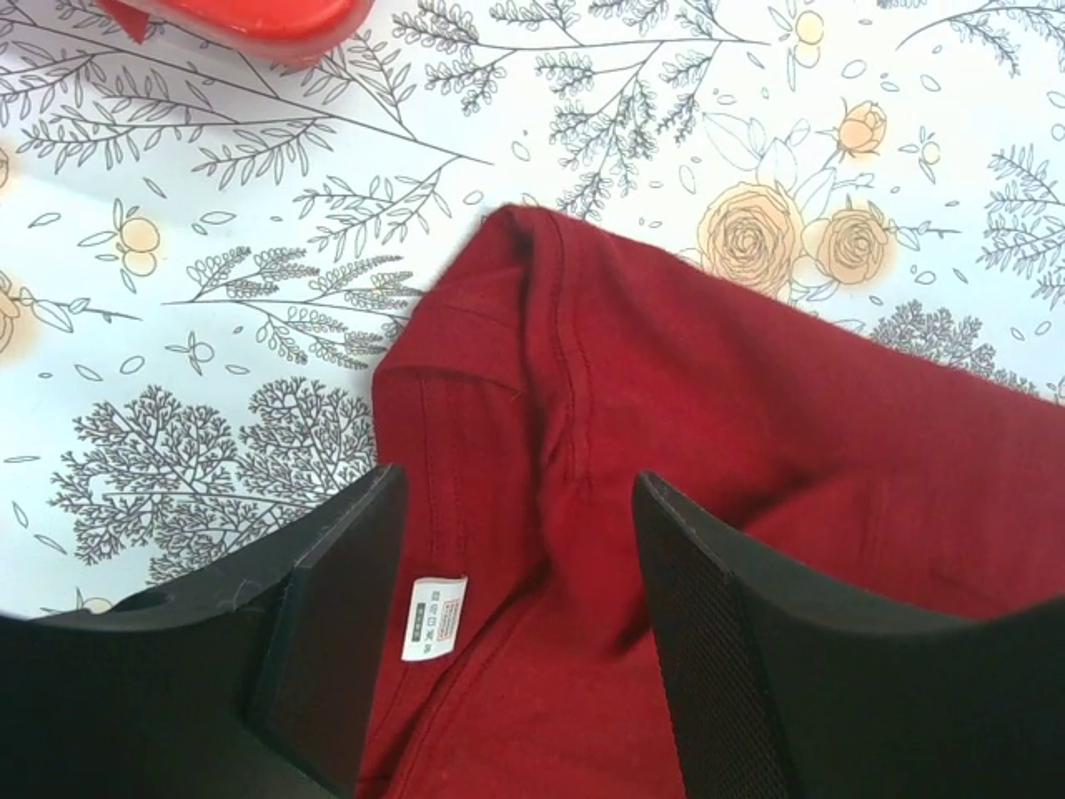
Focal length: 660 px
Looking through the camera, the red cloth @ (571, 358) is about 19.8 cm away.
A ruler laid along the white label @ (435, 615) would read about 2.7 cm.
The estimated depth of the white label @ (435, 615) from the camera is 20.6 cm.
